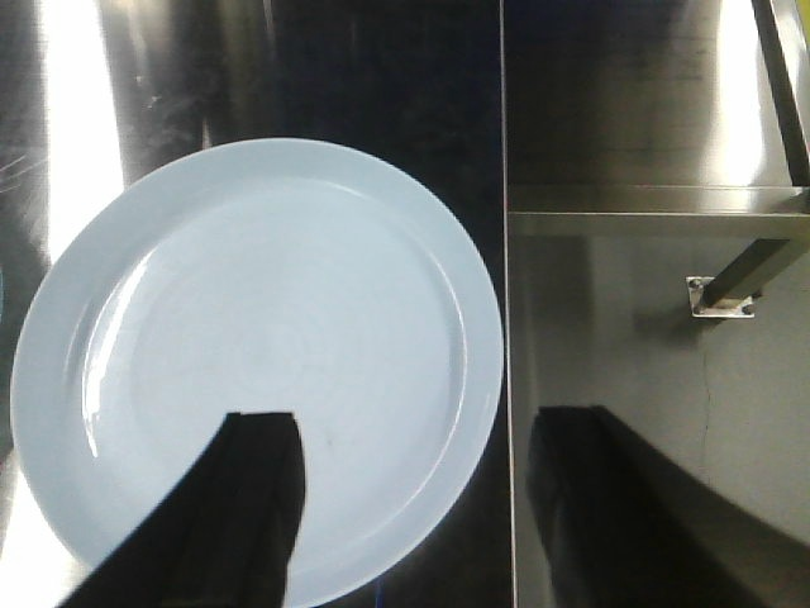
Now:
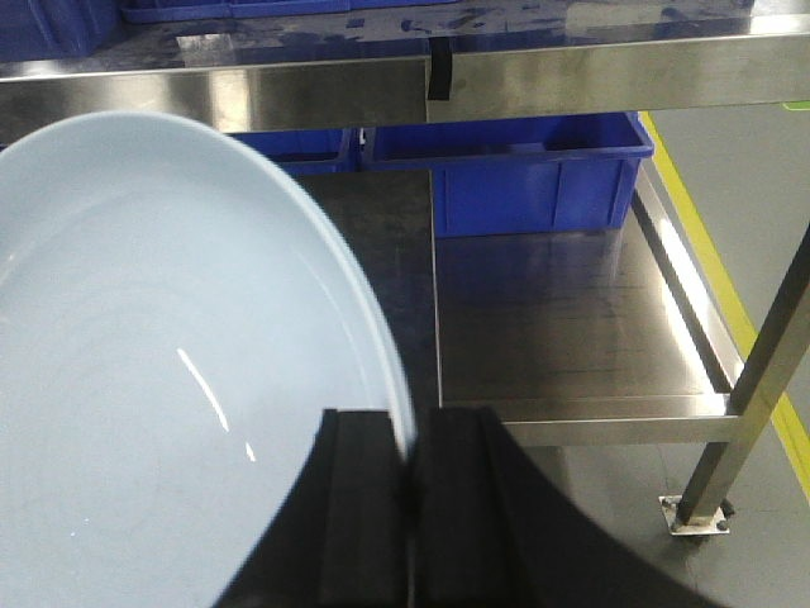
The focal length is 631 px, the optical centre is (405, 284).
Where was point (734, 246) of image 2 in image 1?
out of view
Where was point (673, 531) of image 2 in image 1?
[696, 313]
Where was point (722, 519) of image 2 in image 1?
[749, 304]
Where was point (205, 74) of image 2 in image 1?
out of view
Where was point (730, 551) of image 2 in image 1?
[749, 330]
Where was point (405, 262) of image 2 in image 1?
[464, 44]
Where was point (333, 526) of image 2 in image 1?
on the gripper
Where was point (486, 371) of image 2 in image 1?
[525, 145]
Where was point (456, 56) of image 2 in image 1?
out of view
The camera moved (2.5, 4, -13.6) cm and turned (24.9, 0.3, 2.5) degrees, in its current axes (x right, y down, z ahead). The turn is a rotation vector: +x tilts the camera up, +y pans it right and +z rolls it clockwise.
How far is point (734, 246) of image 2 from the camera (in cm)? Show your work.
Same point in image 1: out of view, so can't triangulate
Estimated depth ≈ 169.3 cm
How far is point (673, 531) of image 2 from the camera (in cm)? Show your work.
Same point in image 1: (696, 313)
Lens distortion: small
With the camera's turn undone = (696, 313) rotated by (-24.9, -0.3, -2.5) degrees = (734, 597)
Disparity in y = 597 - 531 = 66 px
Pixels from centre = 597 - 284 = 313 px
Depth = (focal length * move down - pixels from centre * move ahead) / disparity = (631 * 4 - 313 * (-13.6)) / 66 = (2524 - (-4256.8)) / 66 = 6780.8 / 66 = 102.7 cm
